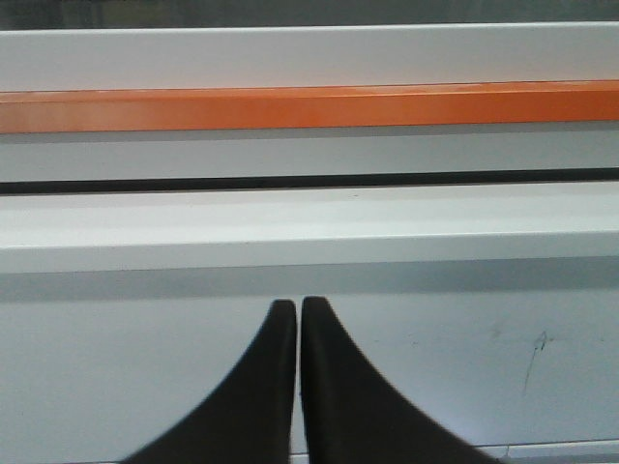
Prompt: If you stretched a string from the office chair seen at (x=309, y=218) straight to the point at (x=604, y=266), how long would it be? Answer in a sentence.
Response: I can't tell, because I don't see any office chair.

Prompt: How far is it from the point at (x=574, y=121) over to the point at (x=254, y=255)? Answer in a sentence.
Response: Going straight from the point at (x=574, y=121) to the point at (x=254, y=255) covers 8.8 inches.

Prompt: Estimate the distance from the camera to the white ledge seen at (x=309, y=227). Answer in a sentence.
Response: The distance between the camera and the white ledge seen at (x=309, y=227) comes out to 11.8 inches.

